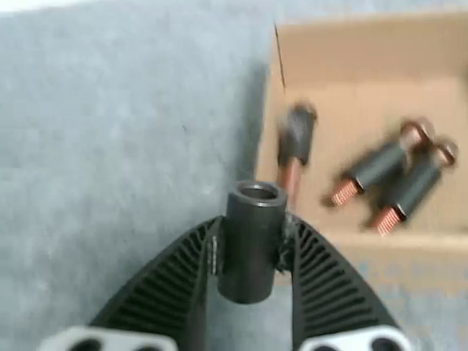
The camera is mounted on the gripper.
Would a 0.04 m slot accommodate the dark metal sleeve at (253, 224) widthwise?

yes

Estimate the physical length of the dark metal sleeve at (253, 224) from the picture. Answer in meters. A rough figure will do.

around 0.04 m

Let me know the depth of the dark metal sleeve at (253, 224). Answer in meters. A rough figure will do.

around 0.11 m

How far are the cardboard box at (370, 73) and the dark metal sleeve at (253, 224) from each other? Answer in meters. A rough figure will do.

around 0.17 m

